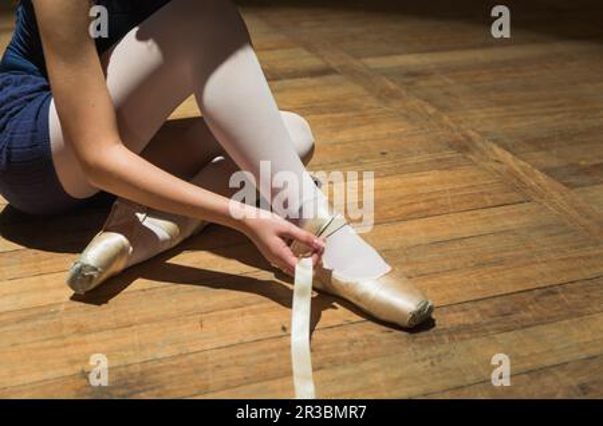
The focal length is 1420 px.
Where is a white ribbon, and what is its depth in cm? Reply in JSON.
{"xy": [302, 331], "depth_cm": 232.8}
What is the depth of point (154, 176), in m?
2.36
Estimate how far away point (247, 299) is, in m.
2.47
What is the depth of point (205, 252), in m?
2.63
